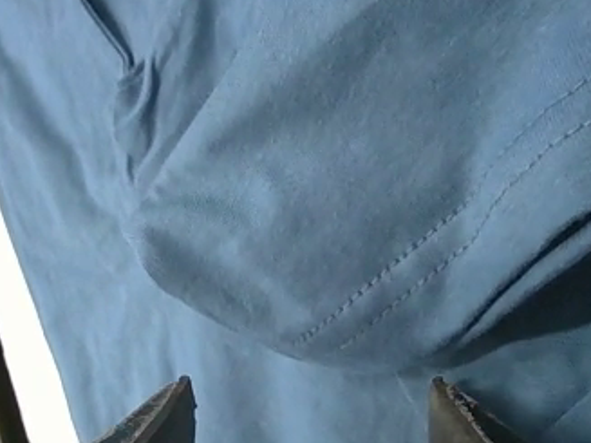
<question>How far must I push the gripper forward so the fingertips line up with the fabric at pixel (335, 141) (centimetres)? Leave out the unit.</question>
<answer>2.9</answer>
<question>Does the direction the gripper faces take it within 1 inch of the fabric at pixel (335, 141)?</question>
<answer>Nope</answer>
